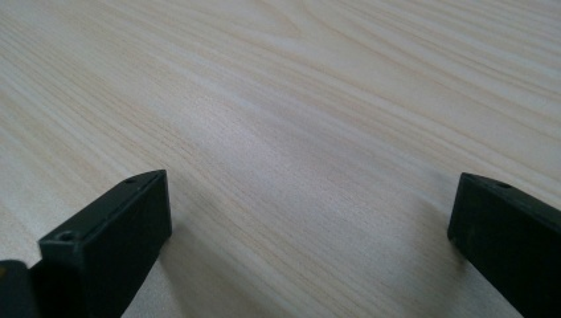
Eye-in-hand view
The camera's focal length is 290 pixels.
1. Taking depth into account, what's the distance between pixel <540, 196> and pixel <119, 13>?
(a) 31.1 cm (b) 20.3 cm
(b) 20.3 cm
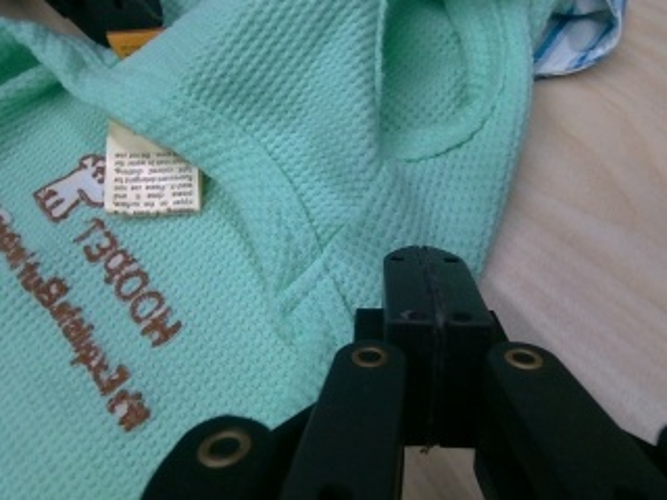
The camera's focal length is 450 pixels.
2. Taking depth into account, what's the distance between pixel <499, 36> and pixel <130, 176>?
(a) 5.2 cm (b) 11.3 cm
(b) 11.3 cm
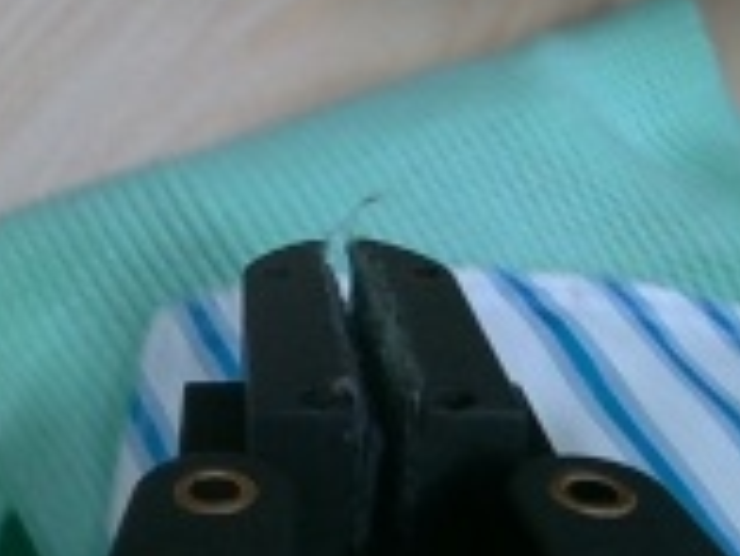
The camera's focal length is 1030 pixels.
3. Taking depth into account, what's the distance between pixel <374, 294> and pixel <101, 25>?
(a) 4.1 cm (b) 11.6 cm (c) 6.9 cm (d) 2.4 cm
(b) 11.6 cm
